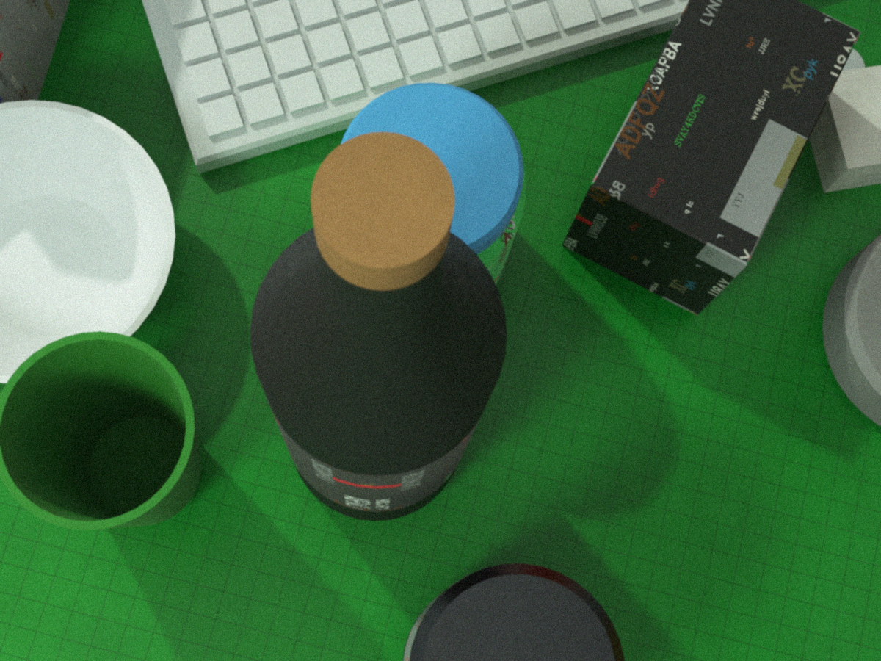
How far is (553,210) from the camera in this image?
585mm

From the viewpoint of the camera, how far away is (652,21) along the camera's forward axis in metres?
0.596

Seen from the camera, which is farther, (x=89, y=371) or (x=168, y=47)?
(x=168, y=47)

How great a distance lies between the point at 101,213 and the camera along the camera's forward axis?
56.8 cm

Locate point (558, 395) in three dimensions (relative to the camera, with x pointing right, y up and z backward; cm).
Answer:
(5.2, -2.9, -56.4)

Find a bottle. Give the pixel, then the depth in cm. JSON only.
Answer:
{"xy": [378, 332], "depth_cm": 31.2}

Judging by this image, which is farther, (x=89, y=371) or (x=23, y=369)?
(x=89, y=371)

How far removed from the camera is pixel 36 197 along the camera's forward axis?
56.9 cm

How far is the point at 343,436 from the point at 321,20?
28.4 cm

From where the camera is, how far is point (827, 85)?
52.0 cm

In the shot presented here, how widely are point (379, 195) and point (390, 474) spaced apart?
154mm

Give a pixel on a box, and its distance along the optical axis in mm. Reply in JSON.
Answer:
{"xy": [711, 145], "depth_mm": 511}

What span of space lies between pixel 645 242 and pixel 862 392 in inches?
4.68

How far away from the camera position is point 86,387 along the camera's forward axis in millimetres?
497

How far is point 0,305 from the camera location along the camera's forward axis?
1.825 ft

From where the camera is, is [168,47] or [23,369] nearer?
[23,369]

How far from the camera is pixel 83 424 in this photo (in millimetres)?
521

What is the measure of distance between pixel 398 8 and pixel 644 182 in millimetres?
158

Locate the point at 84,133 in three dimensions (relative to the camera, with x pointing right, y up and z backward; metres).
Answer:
(-0.154, 0.085, -0.549)
